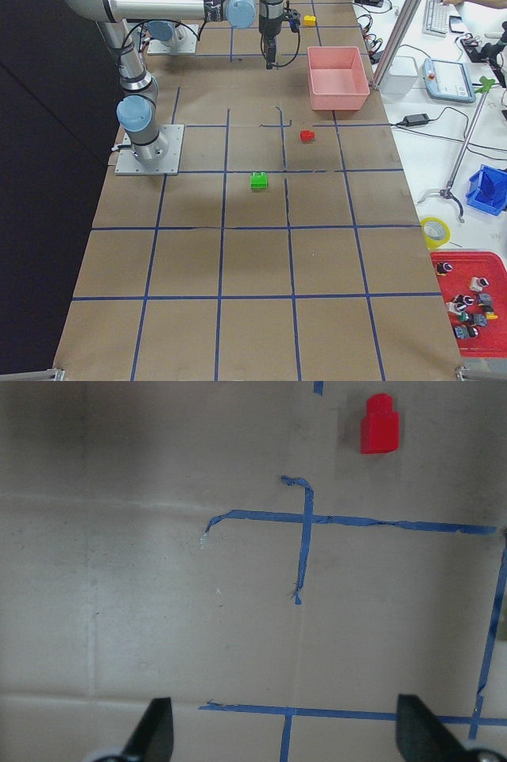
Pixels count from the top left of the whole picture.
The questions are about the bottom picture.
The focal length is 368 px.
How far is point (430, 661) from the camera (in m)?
0.459
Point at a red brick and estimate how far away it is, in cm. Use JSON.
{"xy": [379, 425], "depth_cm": 38.0}
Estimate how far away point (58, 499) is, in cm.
42.2
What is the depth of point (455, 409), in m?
0.405
